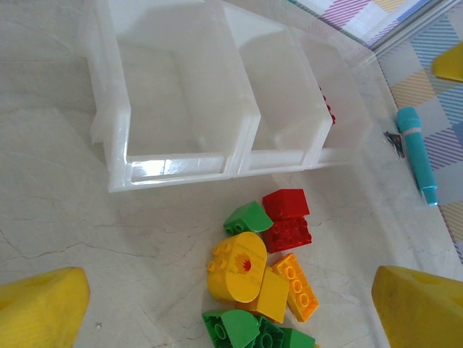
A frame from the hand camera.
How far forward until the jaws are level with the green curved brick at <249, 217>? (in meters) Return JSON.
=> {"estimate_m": 0.163}
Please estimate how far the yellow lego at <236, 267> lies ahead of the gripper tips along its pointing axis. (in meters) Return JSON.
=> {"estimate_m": 0.119}
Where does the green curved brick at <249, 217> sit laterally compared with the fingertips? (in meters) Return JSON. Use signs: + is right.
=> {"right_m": 0.022}
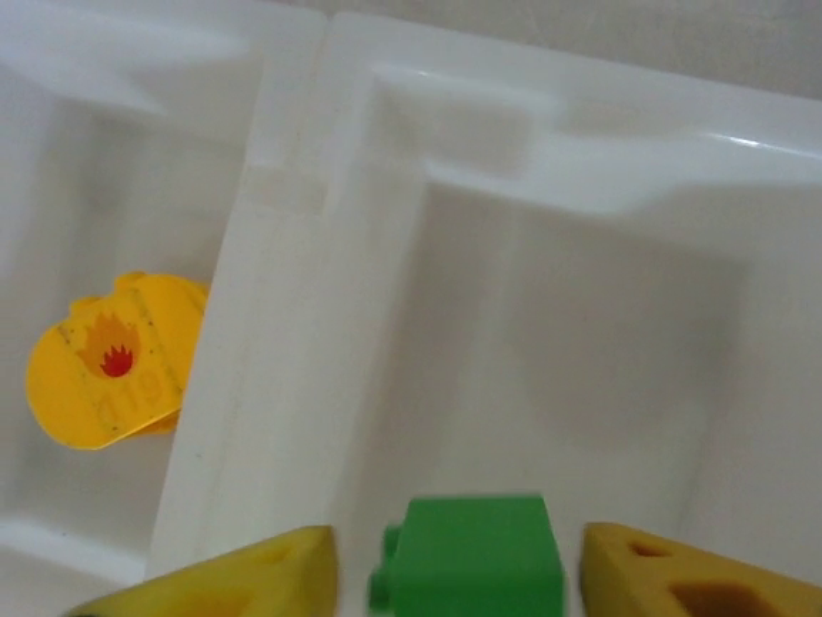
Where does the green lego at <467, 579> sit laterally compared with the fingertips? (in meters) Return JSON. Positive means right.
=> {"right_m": 0.001}
